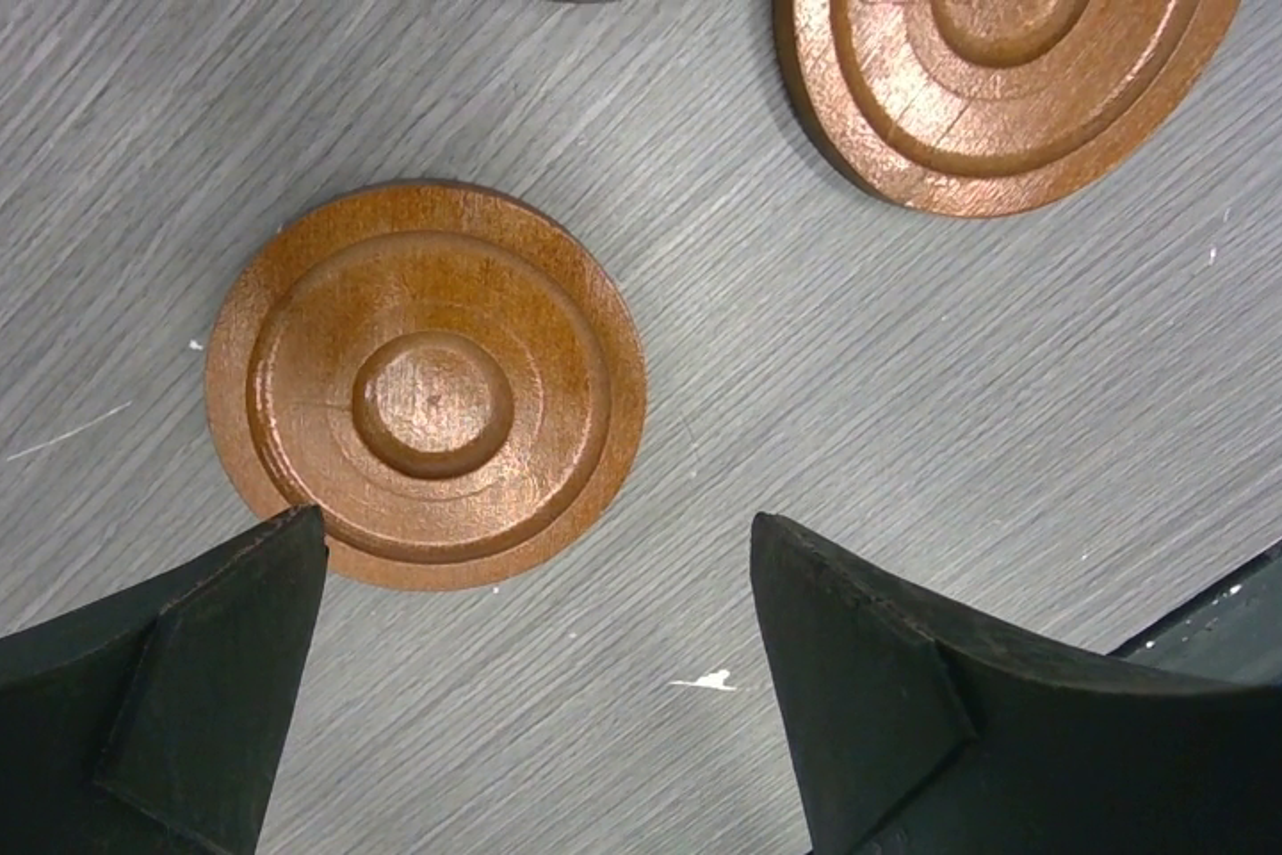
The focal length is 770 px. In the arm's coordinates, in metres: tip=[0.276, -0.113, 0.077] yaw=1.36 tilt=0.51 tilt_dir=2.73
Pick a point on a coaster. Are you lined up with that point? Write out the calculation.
Coaster: at (430, 382)
Spot straight below the gripper: (514, 422)
Gap right in the image ≈ -0.021 m
Gap up in the image ≈ 0.012 m
Image right, in the arm's axes = (cos(yaw), sin(yaw)) = (cos(1.36), sin(1.36)) = (0.209, 0.978)
Image up, in the arm's axes = (-sin(yaw), cos(yaw)) = (-0.978, 0.209)
Move = gap right × image right + gap up × image up = -0.021 × (0.209, 0.978) + 0.012 × (-0.978, 0.209) = (-0.016, -0.018) m
New position = tip + move = (0.276, -0.113) + (-0.016, -0.018) = (0.260, -0.131) m
Distance to move = √((-0.016)² + (-0.018)²) = 0.024 m
Lined up (within 0.02 m)? 0.024 ≥ 0.02, so no
